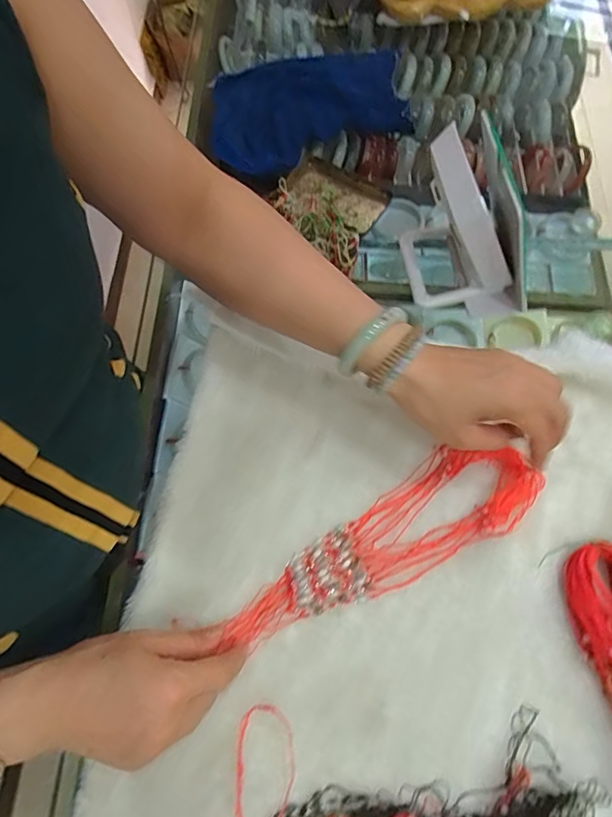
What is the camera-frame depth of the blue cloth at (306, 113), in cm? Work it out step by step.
Edge pixels: (210, 149), (406, 102)
Physical size across the line of sight ≈ 25.0 cm
Apparent size = √((406 − 210)² + (149 − 102)²) = 202 px
Focal length ≈ 500 px
Distance from the camera = focal length × physical size ÷ apparent size = 500 × 25.0 ÷ 202 = 61.9 cm
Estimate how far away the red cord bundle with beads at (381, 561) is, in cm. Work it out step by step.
Edge pixels: (218, 647), (544, 477)
Physical size across the line of sight ≈ 30.7 cm
Apparent size = √((544 − 218)² + (647 − 477)²) = 368 px
Distance from the camera = focal length × physical size ÷ apparent size = 500 × 30.7 ÷ 368 = 41.7 cm
